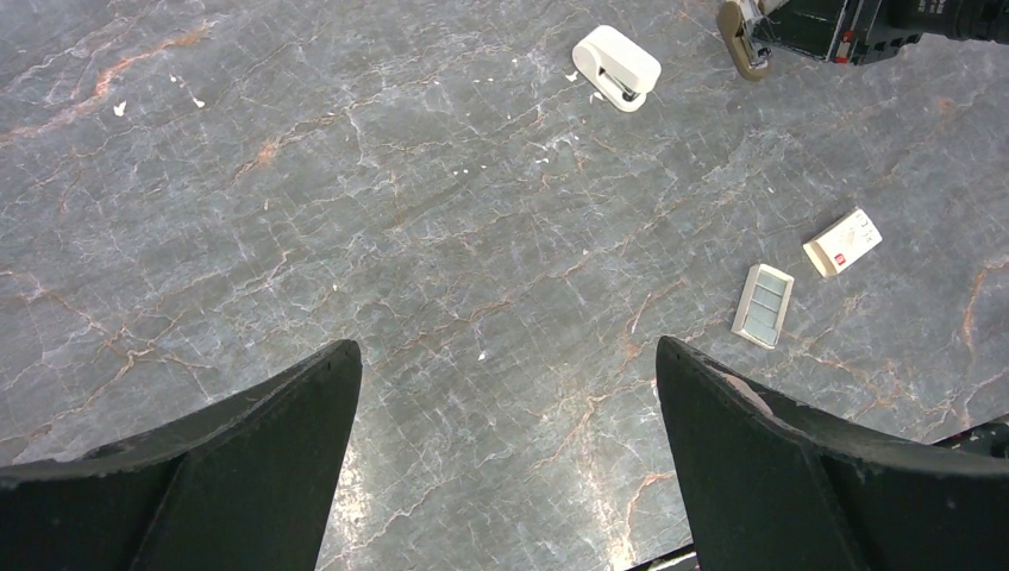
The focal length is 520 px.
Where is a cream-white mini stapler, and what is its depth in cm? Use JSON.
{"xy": [614, 64], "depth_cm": 37.4}
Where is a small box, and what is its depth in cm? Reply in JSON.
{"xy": [850, 238], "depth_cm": 39.6}
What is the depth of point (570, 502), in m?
0.335
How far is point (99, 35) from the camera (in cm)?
34.1
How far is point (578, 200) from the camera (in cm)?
37.9
